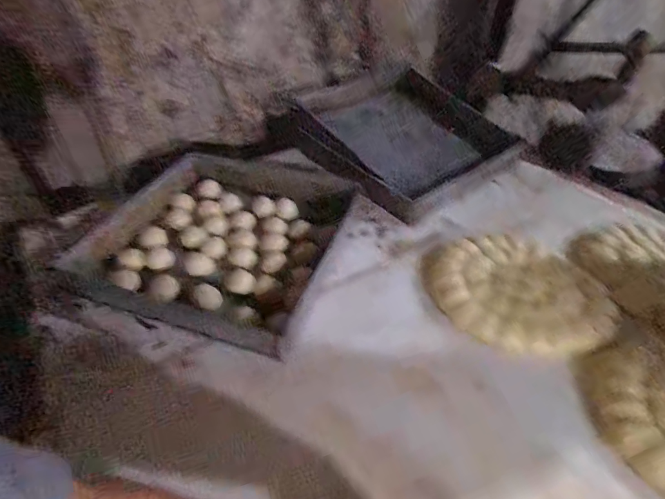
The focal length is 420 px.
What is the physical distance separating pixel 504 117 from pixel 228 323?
877 mm

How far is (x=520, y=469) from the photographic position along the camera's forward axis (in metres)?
0.538

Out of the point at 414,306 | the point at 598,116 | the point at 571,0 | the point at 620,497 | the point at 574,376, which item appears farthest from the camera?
the point at 571,0

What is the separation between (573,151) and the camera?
106.2 centimetres

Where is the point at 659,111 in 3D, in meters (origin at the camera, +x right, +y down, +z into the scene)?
(1.528, -0.646, 1.958)

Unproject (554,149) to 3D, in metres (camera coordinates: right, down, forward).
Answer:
(0.570, -0.257, 1.077)

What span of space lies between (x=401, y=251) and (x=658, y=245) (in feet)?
1.537

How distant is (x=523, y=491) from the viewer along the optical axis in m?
0.522

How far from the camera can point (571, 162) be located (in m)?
1.068

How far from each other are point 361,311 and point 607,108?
0.836m

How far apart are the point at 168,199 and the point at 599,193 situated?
3.324 feet

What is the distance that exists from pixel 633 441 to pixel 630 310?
24.7 cm

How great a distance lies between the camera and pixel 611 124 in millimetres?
1029

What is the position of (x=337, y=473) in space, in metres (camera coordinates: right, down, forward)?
(0.006, 0.278, 0.520)

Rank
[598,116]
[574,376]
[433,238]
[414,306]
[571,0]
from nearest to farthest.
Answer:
[574,376] → [414,306] → [433,238] → [598,116] → [571,0]

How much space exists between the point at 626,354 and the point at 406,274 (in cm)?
34.4

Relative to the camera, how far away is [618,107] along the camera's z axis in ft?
3.342

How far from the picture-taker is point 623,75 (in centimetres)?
99.5

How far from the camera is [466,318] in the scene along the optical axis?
65.8 cm

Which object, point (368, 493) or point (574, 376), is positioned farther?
point (574, 376)

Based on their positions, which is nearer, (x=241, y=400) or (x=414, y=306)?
(x=241, y=400)

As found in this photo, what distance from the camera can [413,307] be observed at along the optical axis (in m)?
0.692

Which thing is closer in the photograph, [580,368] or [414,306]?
[580,368]
